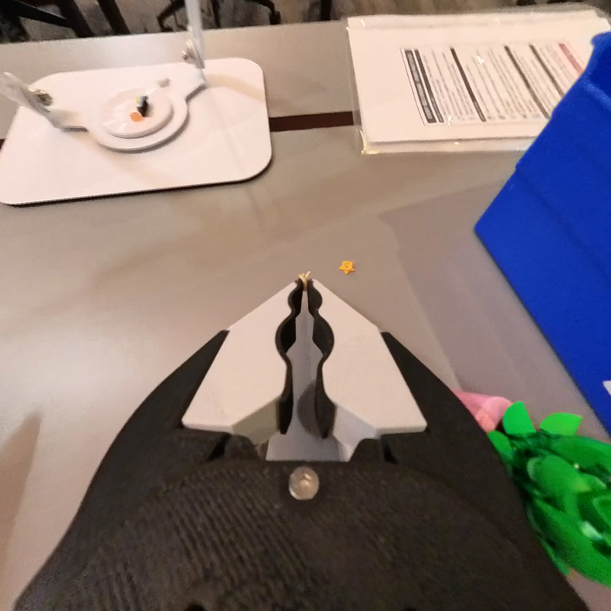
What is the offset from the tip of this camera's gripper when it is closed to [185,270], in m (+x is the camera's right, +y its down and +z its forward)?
(-0.084, -0.010, 0.026)

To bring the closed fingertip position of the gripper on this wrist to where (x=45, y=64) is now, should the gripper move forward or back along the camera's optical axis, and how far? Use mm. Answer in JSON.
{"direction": "forward", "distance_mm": 117}

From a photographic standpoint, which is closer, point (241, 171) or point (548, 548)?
point (548, 548)

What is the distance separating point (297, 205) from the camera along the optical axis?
19.9 cm

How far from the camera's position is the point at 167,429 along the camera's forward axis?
0.206 feet

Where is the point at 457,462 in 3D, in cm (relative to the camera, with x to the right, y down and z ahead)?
(3.4, 3.5, 5.7)

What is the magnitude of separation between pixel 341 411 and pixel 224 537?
0.036 meters

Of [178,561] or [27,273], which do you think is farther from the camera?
[27,273]

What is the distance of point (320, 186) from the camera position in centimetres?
20.6

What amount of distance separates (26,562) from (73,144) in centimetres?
28.6

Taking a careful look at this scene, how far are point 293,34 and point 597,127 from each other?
322mm

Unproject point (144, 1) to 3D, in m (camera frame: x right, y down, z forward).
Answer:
(-1.041, -1.962, 1.656)

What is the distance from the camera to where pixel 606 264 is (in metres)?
0.112

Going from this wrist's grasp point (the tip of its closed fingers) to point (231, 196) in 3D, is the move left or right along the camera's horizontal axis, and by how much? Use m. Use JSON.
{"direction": "left", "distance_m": 0.059}

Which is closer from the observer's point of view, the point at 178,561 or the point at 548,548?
the point at 178,561

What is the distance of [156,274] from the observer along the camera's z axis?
0.178 metres

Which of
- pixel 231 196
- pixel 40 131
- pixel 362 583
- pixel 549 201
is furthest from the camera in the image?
pixel 40 131

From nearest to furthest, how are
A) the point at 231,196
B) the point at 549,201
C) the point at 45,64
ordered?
the point at 549,201 → the point at 231,196 → the point at 45,64

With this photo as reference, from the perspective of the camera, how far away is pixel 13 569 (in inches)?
4.77

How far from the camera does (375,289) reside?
17.2 cm

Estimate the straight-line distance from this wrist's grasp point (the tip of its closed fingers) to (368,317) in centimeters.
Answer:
4.8

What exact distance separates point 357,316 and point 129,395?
5.50 inches

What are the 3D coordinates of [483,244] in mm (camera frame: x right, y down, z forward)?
(127, -44, 183)

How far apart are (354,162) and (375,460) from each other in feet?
0.730

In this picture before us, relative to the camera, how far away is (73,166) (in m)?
0.211

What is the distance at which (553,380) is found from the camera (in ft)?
0.489

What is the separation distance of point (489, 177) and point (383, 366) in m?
0.215
